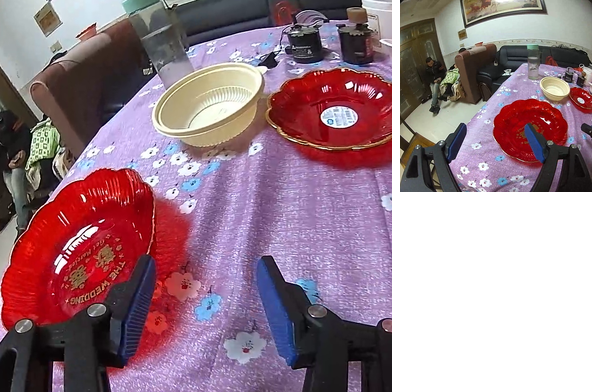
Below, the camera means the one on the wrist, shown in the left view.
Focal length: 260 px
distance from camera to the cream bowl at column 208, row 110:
35.2 cm
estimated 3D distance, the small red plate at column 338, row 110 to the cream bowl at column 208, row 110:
17.9 cm
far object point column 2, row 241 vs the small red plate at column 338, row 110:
Point column 2, row 241
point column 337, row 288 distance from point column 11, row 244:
264.7 cm
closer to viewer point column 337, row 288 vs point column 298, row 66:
Point column 337, row 288
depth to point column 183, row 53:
41.5 cm
